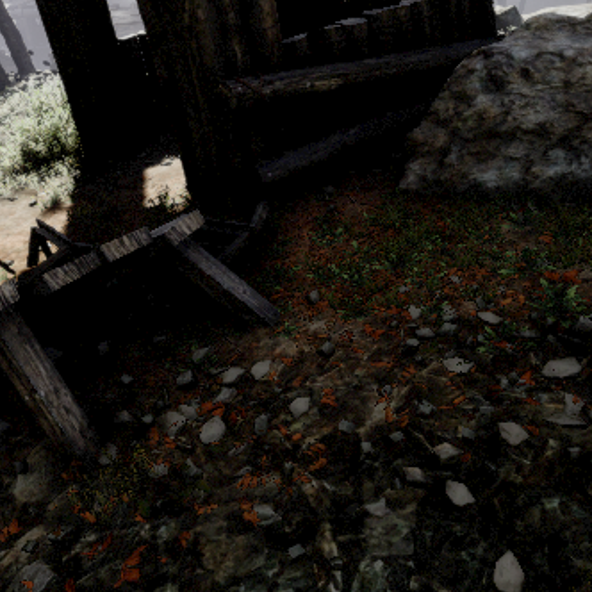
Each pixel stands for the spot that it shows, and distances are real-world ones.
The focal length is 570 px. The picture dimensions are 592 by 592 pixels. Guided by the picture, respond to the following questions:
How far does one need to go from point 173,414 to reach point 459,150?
3042 mm

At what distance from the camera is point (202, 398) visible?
2.91 m

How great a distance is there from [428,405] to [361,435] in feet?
1.14

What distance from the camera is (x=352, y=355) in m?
2.97

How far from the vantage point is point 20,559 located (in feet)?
7.78

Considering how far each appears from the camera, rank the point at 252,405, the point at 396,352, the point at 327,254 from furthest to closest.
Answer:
the point at 327,254 > the point at 396,352 > the point at 252,405

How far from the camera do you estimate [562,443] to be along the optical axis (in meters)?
2.26

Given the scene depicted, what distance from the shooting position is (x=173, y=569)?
2181 mm

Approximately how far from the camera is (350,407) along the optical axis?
2656mm

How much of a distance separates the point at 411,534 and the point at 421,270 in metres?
1.79

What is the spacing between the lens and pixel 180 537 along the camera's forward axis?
7.27 ft

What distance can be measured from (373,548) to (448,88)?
150 inches

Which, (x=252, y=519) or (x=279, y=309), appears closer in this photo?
(x=252, y=519)

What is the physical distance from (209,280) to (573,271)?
6.85ft

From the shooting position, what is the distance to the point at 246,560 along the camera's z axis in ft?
7.02

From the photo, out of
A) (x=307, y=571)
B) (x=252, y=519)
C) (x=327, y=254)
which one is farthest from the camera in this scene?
(x=327, y=254)

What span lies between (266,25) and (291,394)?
3.22 metres

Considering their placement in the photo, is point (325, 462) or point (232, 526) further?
point (325, 462)

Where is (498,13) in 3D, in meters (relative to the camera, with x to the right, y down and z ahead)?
(3.45, -4.77, 9.76)

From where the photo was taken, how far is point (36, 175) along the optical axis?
6811mm

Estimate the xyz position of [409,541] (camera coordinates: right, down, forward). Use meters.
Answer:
(0.42, 0.91, 2.06)

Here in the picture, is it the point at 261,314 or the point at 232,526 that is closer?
the point at 232,526

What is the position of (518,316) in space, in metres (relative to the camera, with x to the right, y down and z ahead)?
(1.16, 0.11, 2.95)
